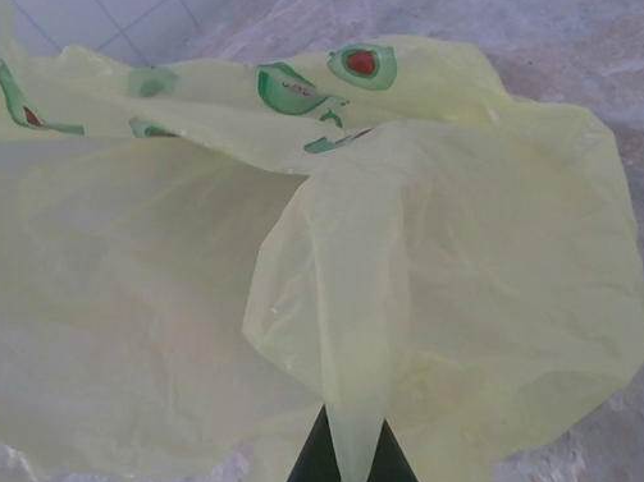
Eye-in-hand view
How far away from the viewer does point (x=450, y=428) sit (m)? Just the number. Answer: 0.228
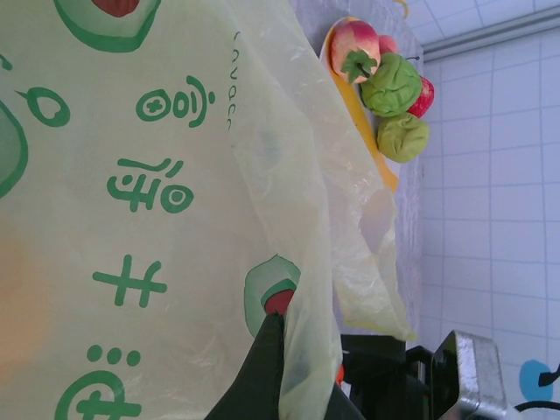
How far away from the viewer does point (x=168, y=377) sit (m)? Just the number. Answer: 0.212
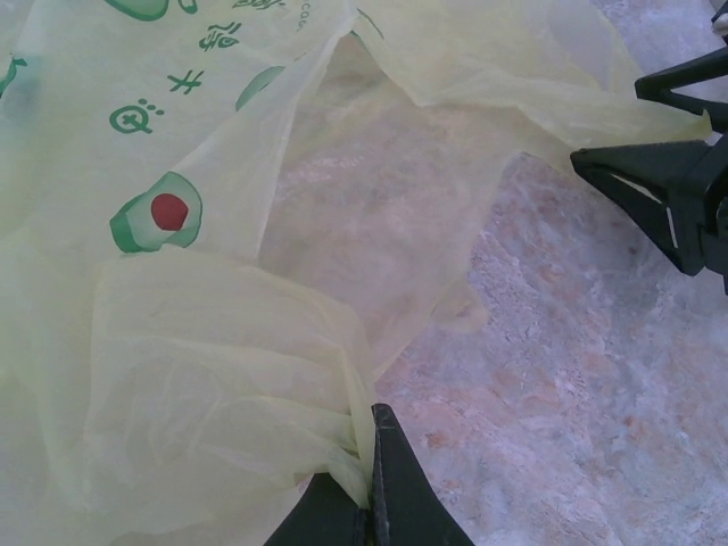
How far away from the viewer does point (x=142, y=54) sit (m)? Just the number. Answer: 0.236
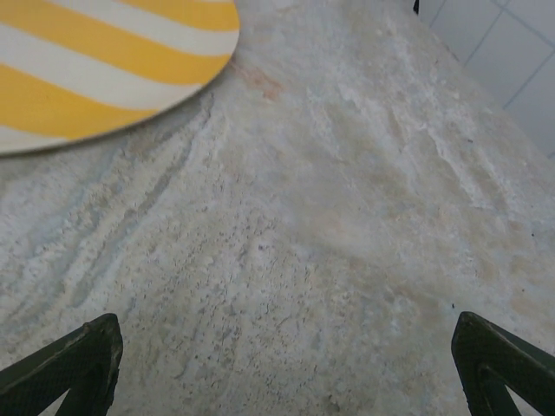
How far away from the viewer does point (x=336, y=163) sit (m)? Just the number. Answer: 0.180
